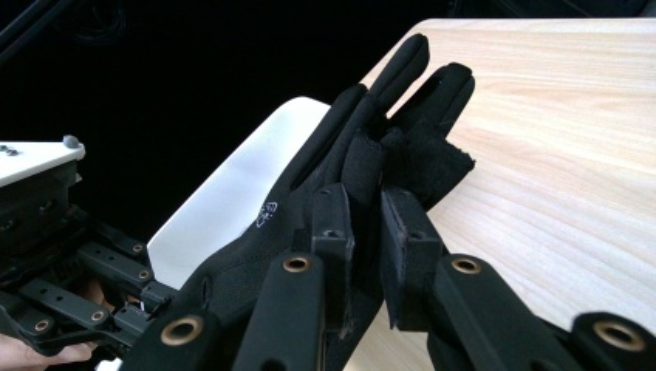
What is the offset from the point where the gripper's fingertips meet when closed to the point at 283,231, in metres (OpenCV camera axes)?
(-0.025, 0.010, 0.013)

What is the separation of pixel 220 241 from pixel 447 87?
0.385 meters

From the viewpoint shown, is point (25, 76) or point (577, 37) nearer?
point (577, 37)

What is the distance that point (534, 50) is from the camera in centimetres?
38.0

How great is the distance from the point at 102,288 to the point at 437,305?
0.222m

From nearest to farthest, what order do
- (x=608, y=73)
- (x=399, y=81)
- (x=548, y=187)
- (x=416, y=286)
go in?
(x=416, y=286) < (x=399, y=81) < (x=548, y=187) < (x=608, y=73)

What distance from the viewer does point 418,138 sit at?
0.369 ft

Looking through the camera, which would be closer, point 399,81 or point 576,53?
point 399,81

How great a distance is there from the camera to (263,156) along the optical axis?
0.431m

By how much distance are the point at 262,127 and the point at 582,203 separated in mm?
332

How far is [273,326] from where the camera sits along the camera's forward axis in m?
0.053

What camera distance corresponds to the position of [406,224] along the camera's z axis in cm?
7.8

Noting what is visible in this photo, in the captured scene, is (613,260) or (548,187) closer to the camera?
(613,260)

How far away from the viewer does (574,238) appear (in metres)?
0.249

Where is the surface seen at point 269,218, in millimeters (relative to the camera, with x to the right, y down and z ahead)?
(-23, 13, 133)

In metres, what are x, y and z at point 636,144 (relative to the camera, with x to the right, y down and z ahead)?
(0.244, -0.032, 0.264)

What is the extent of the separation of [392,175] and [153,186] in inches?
37.10

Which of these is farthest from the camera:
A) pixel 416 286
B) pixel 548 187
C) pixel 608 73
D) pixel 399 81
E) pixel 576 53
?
pixel 576 53

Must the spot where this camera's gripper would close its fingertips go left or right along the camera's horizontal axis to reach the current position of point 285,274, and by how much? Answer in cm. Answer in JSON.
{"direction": "left", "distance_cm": 1.7}

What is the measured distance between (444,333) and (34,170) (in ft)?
0.676

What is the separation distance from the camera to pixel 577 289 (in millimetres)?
230

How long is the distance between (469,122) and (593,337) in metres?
0.350

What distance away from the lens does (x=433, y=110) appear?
0.123 m

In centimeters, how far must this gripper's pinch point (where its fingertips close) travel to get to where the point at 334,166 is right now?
1.8

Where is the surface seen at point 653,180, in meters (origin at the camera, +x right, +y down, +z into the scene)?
(0.237, -0.004, 0.244)

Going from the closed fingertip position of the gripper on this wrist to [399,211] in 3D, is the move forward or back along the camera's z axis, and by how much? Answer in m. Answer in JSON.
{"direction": "back", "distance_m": 0.028}

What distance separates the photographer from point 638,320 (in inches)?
8.10
